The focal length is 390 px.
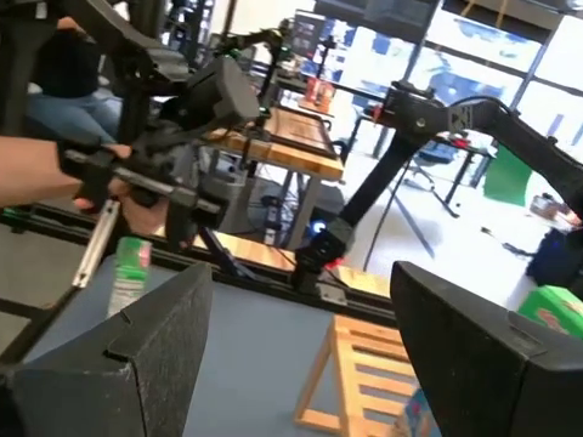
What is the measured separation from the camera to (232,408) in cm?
51.1

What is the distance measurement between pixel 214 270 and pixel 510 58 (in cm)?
516.1

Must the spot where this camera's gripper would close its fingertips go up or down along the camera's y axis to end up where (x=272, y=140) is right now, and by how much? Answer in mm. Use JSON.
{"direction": "up", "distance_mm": 384}

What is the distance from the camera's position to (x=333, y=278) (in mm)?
852

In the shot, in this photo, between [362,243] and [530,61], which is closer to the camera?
[362,243]

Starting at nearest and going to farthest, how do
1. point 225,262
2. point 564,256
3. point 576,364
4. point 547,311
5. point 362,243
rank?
point 576,364 → point 547,311 → point 225,262 → point 362,243 → point 564,256

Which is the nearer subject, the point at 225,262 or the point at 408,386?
the point at 408,386

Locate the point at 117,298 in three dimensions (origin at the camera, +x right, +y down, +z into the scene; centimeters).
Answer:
(-23.2, 10.6, 51.4)

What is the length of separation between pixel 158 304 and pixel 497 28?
18.133ft

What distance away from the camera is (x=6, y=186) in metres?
0.46

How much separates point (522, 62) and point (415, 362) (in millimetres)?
5641

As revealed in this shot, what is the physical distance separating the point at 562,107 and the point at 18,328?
223.56 inches

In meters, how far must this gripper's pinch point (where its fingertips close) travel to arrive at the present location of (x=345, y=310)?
0.70

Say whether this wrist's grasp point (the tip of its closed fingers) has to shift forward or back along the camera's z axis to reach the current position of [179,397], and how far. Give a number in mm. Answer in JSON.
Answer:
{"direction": "back", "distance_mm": 31}

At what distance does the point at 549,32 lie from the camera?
180.95 inches

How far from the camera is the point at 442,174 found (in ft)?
17.43

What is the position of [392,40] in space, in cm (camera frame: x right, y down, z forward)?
(114.9, -202.8, 457.8)

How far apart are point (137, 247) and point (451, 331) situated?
0.53m

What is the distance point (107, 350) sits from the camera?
2.38 inches

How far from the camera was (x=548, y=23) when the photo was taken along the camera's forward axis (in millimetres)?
4571

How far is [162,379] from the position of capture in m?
0.07

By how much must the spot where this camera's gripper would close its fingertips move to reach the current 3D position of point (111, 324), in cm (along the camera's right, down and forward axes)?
(-3.7, 0.0, -4.0)

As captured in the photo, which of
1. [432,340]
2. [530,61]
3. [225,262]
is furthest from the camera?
[530,61]

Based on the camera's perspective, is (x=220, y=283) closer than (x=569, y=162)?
No

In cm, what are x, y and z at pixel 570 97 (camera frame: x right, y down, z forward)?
(324.9, -141.1, 477.1)

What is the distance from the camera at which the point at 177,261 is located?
0.75 metres

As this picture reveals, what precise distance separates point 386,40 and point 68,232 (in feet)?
15.15
